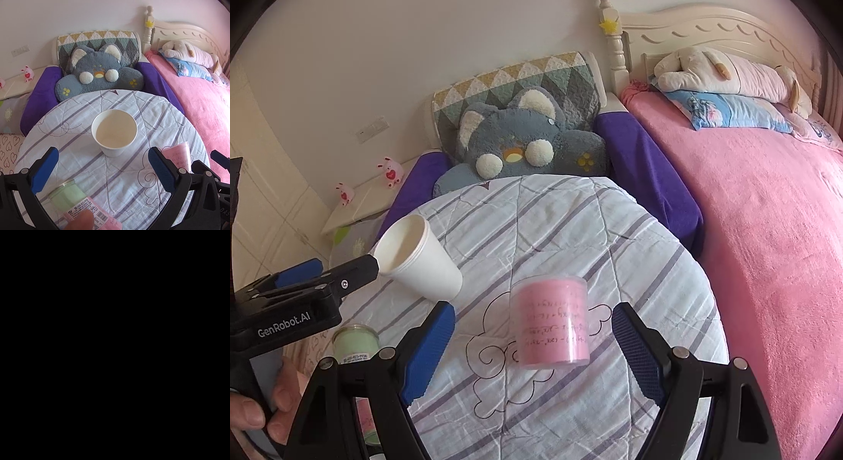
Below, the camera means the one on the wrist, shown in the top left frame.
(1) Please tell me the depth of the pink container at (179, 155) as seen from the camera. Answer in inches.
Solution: The depth is 7.1 in.
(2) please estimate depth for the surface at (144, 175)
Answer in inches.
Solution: I'd say 8.1 in.
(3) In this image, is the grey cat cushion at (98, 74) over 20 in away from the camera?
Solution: yes
